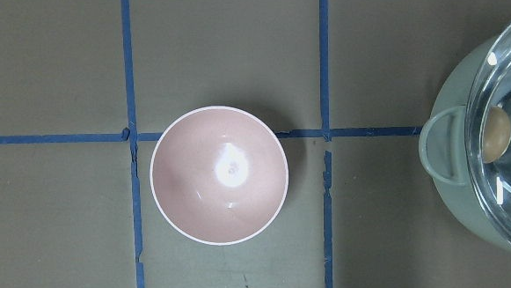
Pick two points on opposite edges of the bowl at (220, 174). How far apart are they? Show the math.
Actual span ≈ 14.9 cm
Edge pixels: (219, 107), (219, 244)
Span in pixels = 244 - 107 = 137 px
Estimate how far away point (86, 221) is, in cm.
51.7
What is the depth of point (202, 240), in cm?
44.2
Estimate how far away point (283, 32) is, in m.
0.484
